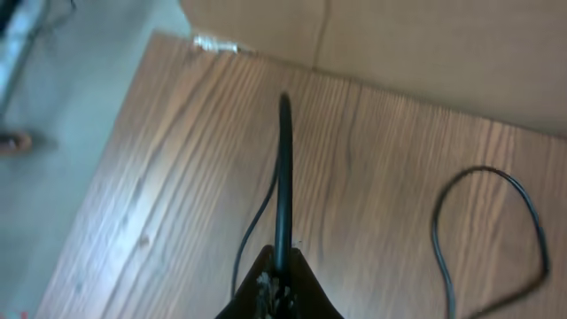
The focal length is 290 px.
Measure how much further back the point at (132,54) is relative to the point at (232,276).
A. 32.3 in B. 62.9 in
A

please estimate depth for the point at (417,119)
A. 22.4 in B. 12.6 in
B

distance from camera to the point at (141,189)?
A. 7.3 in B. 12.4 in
B

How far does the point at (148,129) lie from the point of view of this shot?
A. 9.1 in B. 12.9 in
B

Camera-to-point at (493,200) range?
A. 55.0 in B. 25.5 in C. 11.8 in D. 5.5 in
C

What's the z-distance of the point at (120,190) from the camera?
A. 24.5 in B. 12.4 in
B

